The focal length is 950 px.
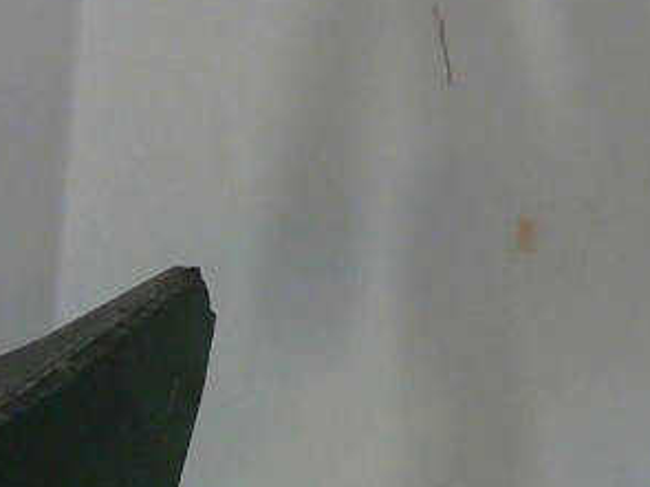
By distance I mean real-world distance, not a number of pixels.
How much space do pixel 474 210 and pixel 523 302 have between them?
2.6cm

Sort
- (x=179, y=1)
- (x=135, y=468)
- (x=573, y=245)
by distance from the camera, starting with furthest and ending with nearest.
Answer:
1. (x=179, y=1)
2. (x=573, y=245)
3. (x=135, y=468)

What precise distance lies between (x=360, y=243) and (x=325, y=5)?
0.073 metres

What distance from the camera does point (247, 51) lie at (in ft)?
0.859

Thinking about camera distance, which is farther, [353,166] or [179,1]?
[179,1]

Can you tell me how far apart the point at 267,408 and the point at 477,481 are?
5.1 centimetres

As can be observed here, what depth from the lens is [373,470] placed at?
20.9cm

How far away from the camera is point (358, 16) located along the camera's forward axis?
25.7 centimetres

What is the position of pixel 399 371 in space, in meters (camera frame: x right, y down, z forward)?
(0.018, 0.029, 0.216)

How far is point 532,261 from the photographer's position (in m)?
0.217

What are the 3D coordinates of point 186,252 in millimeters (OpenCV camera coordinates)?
(-33, 2, 243)

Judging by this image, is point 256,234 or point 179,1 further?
point 179,1

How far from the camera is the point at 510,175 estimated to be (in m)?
0.226

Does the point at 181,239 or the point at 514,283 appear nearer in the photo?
the point at 514,283

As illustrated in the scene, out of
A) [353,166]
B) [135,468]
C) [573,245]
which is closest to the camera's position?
[135,468]

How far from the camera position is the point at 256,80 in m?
0.257

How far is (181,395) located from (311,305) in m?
0.087

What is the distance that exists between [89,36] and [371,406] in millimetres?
138

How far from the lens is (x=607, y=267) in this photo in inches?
8.31

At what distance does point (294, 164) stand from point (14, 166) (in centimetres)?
7.7

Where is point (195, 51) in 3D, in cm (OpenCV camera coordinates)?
(-3.5, -5.3, 26.7)

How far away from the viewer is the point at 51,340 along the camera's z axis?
0.391 feet

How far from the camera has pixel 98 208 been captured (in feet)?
0.836
